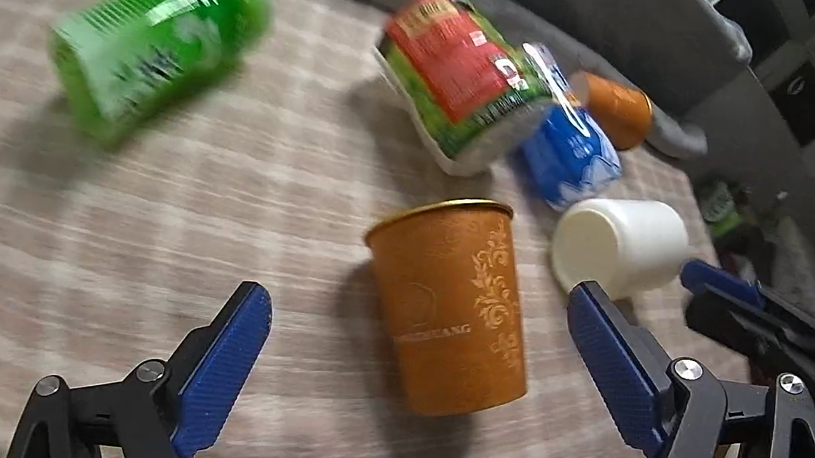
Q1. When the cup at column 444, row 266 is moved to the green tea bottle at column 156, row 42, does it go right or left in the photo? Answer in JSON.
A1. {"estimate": "left"}

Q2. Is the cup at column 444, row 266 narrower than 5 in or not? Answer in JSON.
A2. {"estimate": true}

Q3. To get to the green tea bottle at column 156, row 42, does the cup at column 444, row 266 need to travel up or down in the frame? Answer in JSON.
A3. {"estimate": "up"}

